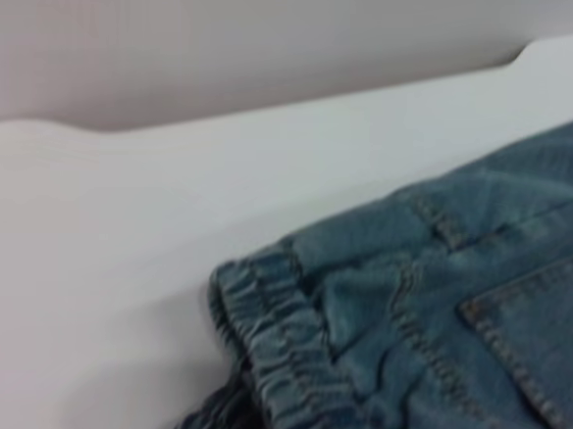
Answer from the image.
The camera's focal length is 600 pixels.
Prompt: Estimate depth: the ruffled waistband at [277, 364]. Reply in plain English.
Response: Looking through the camera, the ruffled waistband at [277, 364] is about 23.5 centimeters away.

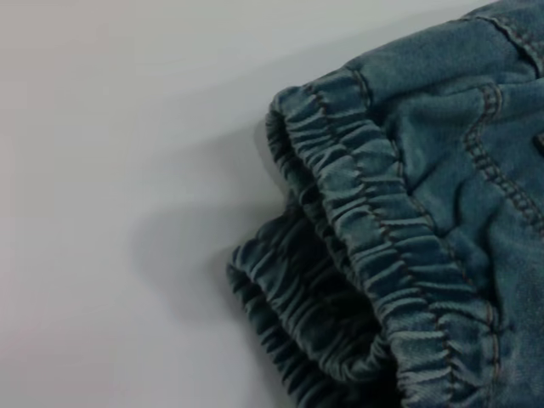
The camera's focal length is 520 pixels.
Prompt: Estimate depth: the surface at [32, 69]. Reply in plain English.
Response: Looking through the camera, the surface at [32, 69] is about 26.0 centimeters away.

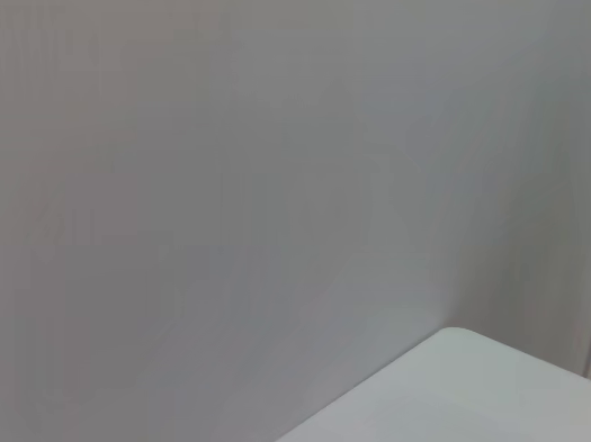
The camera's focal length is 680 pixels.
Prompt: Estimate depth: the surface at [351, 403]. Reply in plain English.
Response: Looking through the camera, the surface at [351, 403] is about 69.1 centimeters away.

